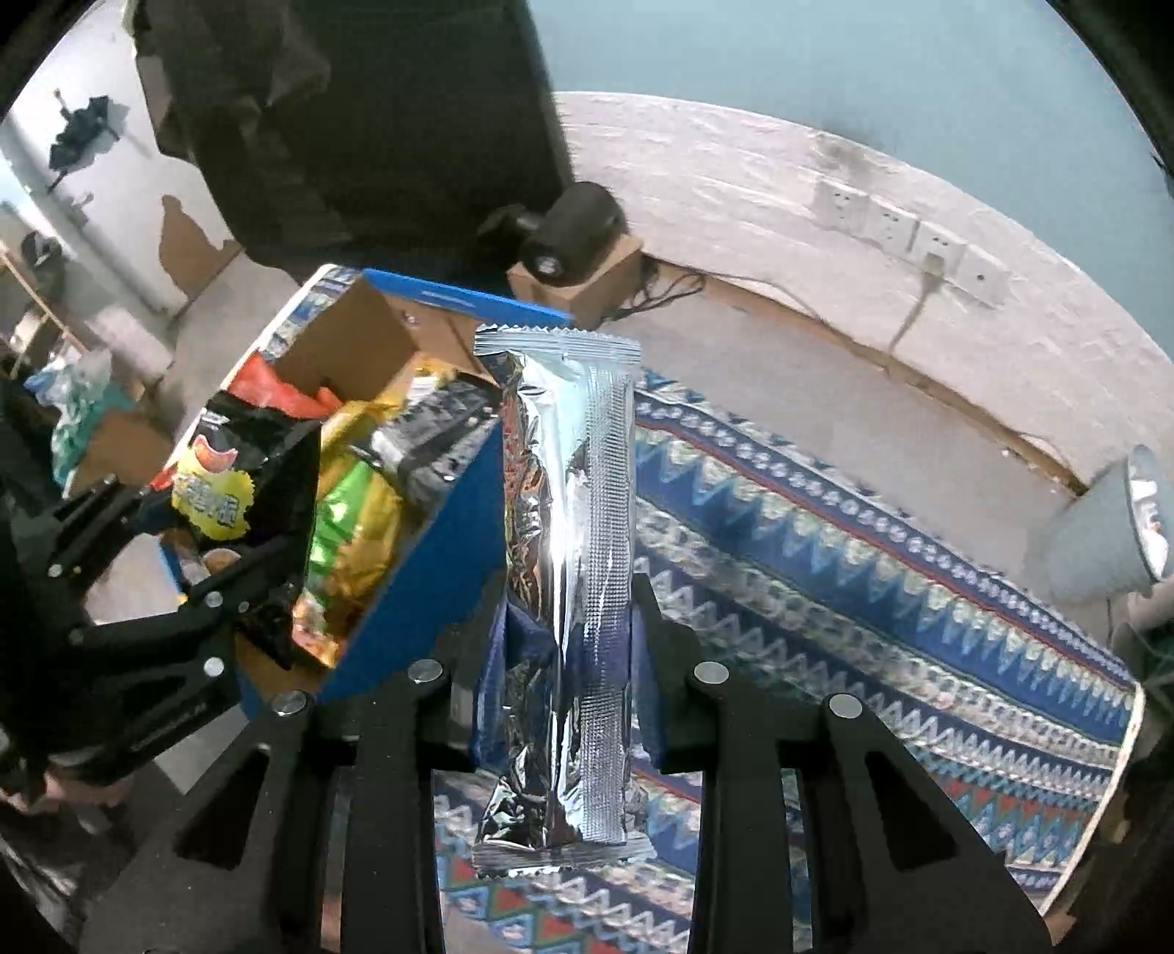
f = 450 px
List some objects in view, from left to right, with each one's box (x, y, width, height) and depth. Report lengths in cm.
1. red snack bag: [227, 352, 108, 67]; 28.0 cm
2. blue cardboard box: [241, 269, 329, 445]; 36.1 cm
3. black snack package: [351, 373, 149, 141]; 26.4 cm
4. brown cardboard box: [508, 234, 135, 96]; 84.4 cm
5. black cylindrical speaker: [520, 182, 104, 103]; 76.0 cm
6. white wall socket: [811, 177, 58, 58]; 52.5 cm
7. white wall socket: [861, 196, 57, 62]; 48.7 cm

